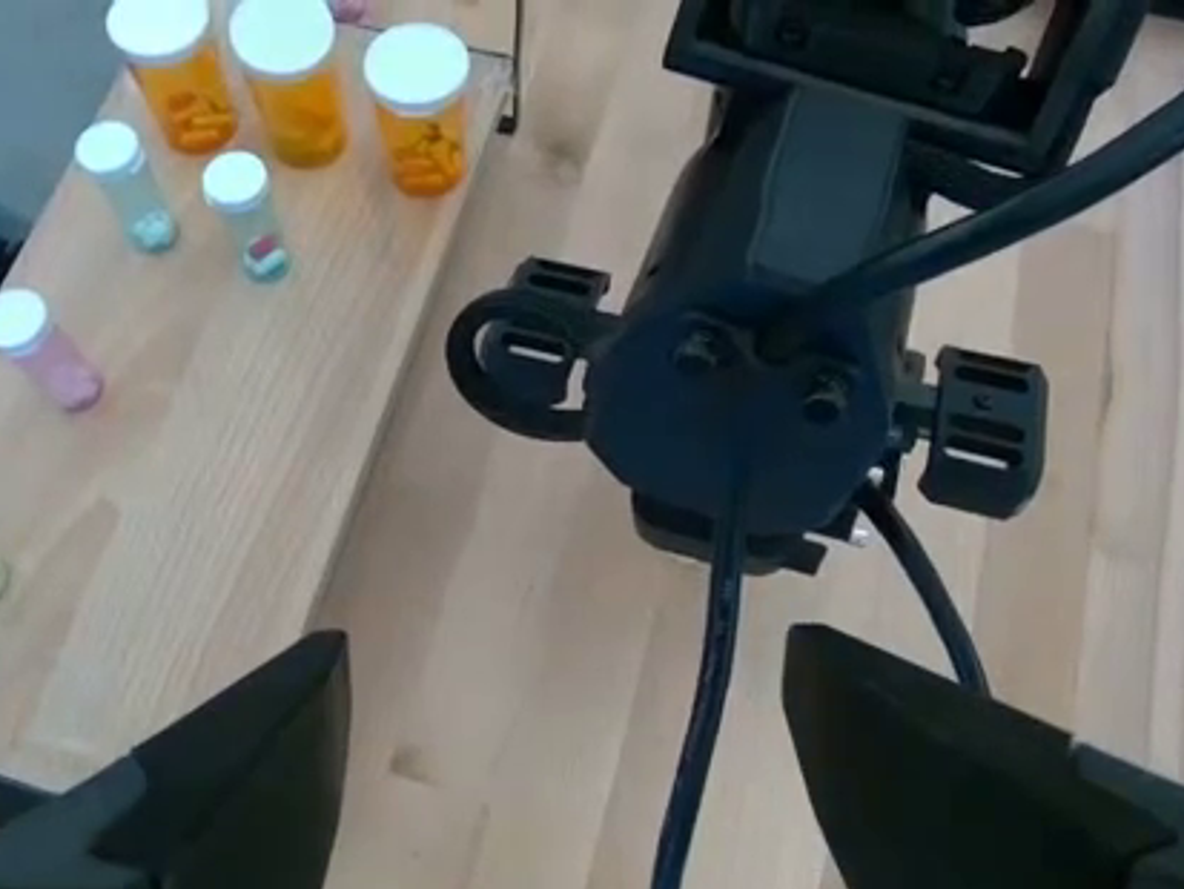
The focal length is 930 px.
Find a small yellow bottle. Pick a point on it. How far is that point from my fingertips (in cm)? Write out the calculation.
Where the fingertips would meet: at (583, 667), depth ≈ 10.9 cm
Small yellow bottle: at (182, 73), depth ≈ 41.6 cm
Ahead = object depth − fingertip depth = 41.6 − 10.9 = 30.7 cm
Right of the fingertips ≈ -15.1 cm
Down from the fingertips ≈ -21.5 cm
Straight-line distance = √(ahead² + right² + down²) = √(30.7² + (-15.1)² + (-21.5)²) = 40.4 cm
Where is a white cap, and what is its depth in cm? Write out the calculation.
Location: (417, 61)
Edge pixels: (365, 70), (468, 70)
Size in pixels = 468 − 365 = 103 px
Real size ≈ 4.4 cm
Depth = focal length × real size ÷ size in pixels = 930 × 4.4 ÷ 103 = 39.7 cm
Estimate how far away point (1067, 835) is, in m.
0.063
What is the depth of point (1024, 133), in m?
0.182
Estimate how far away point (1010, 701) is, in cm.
41.0
